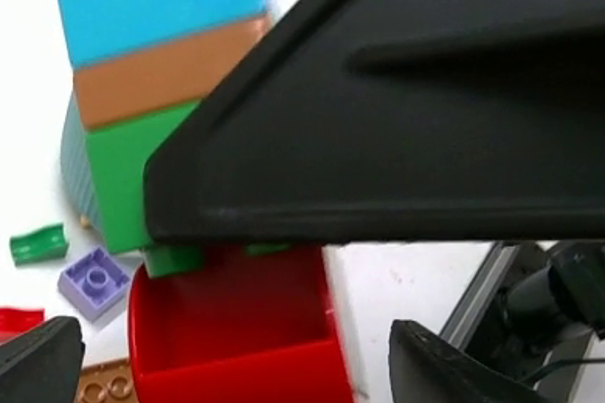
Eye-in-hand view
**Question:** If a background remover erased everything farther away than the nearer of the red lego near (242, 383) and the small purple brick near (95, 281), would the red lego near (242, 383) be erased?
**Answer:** no

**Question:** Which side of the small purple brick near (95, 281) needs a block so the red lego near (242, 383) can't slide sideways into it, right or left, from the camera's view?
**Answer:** right

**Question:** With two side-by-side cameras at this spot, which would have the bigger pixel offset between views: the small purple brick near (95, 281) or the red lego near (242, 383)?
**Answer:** the red lego

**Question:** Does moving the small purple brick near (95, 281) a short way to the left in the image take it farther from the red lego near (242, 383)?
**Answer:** yes

